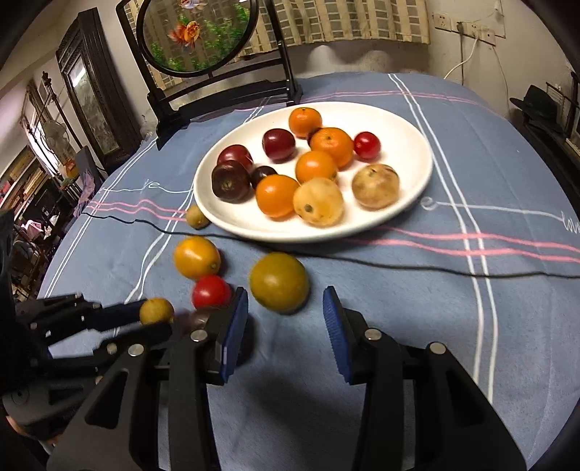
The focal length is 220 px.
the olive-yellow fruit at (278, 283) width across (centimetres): 4.0
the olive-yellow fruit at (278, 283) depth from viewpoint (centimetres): 13.0
